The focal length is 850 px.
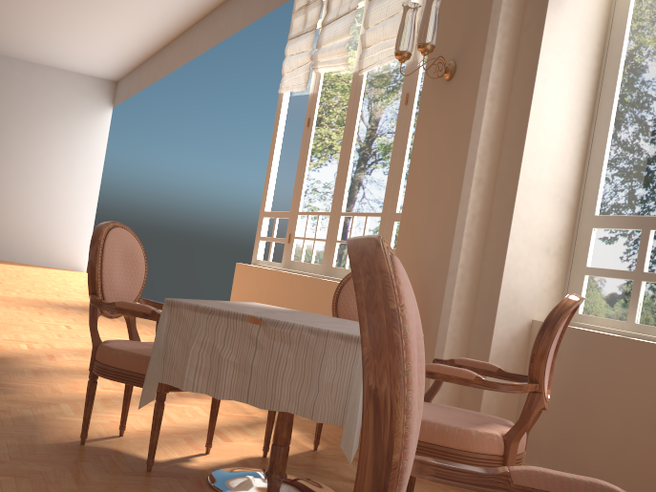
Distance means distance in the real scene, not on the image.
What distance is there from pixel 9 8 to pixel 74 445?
10998mm

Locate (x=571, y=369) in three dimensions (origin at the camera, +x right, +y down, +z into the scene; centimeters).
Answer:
(104, 53, 367)

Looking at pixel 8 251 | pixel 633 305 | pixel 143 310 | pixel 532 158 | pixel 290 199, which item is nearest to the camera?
pixel 143 310

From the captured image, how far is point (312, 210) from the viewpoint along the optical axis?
6876 millimetres

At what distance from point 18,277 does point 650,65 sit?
10731 mm

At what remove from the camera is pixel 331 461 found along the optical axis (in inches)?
153

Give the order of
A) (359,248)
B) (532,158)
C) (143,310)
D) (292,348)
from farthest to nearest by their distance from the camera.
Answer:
(532,158), (143,310), (292,348), (359,248)

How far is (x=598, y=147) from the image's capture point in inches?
157

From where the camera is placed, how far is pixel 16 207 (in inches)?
657

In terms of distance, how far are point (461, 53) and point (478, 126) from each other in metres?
0.44

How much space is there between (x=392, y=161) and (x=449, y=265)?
73.4 inches

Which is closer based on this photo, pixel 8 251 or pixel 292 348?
pixel 292 348

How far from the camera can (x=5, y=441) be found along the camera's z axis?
325cm

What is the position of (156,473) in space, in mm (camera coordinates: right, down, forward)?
(-656, 868, 3182)

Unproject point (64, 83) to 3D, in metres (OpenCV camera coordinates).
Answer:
(-5.33, -3.28, 16.98)

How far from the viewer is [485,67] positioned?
403cm

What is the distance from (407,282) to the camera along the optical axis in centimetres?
111

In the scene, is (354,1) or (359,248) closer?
(359,248)

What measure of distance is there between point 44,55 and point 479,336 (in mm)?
13999

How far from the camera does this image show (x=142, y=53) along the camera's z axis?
1444cm

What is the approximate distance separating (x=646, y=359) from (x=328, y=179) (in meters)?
3.73

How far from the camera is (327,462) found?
3.86 metres

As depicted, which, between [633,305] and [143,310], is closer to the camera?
[143,310]
